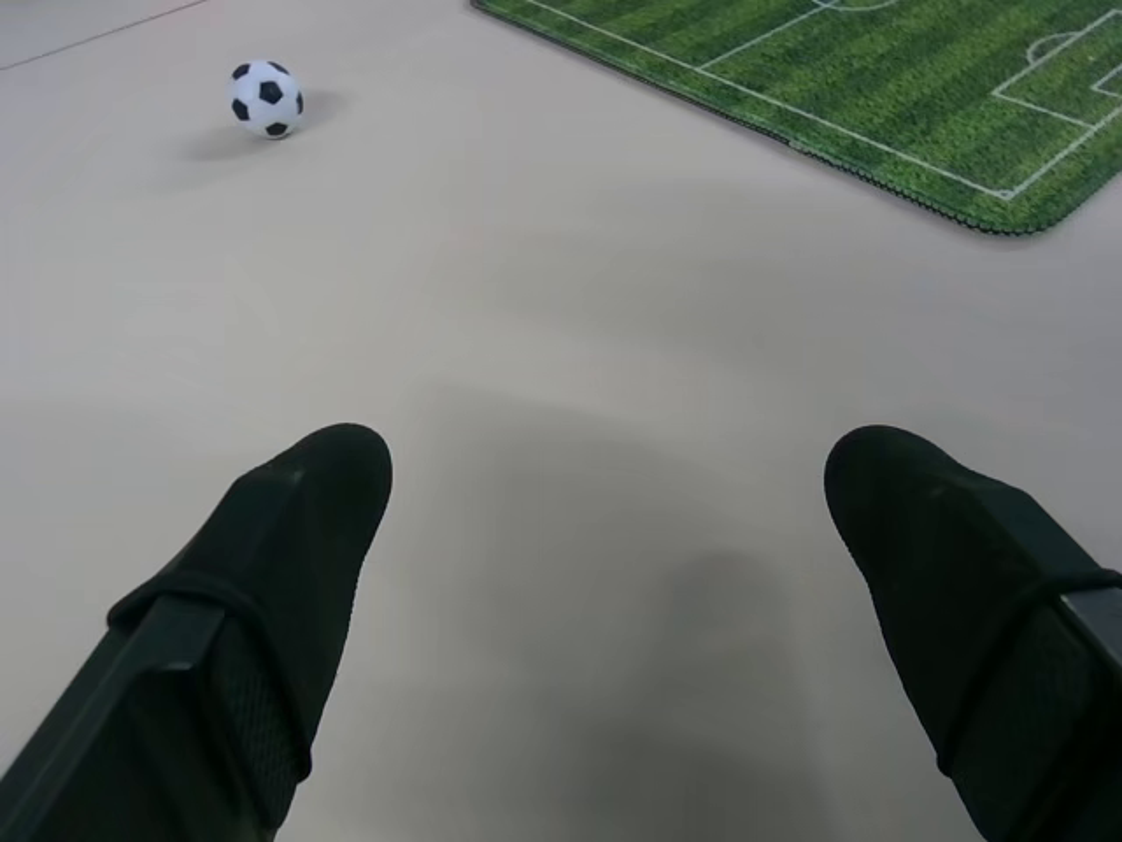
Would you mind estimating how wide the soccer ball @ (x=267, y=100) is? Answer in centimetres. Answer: 2.4 centimetres
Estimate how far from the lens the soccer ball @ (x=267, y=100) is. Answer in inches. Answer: Looks like 9.4 inches.
